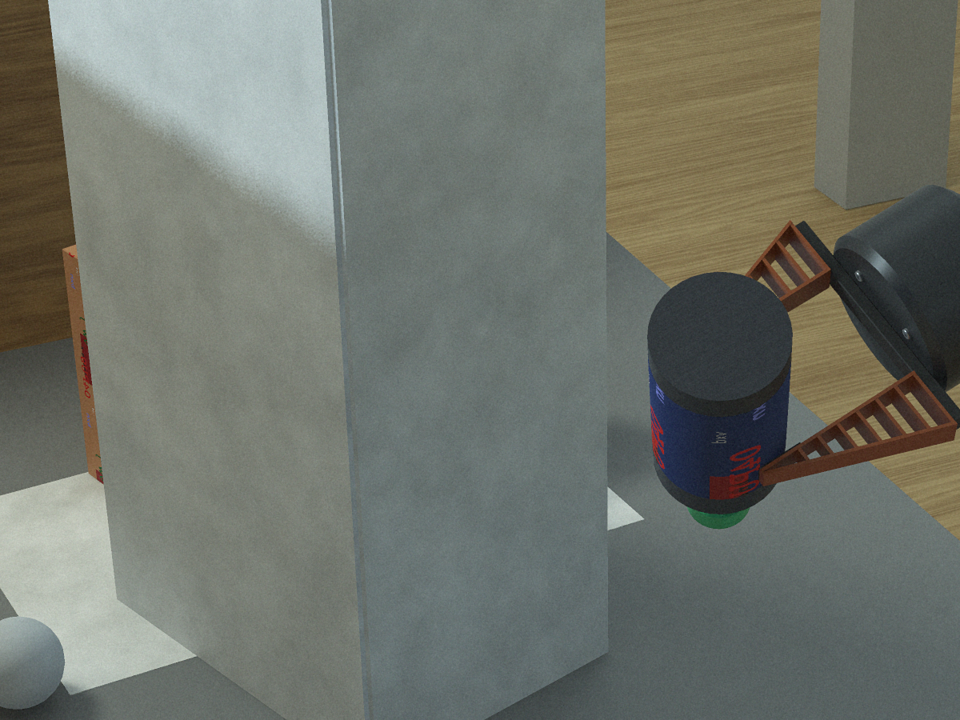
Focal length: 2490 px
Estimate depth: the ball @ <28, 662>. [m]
~1.51 metres
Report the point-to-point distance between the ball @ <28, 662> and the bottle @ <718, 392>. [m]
~0.66 metres
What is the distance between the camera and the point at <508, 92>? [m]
~1.35 metres
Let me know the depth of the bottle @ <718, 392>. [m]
~0.98 metres
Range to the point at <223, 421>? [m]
~1.46 metres
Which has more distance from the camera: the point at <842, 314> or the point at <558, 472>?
The point at <842, 314>
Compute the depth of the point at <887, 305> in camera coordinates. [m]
~1.07 metres
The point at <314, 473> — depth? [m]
~1.40 metres
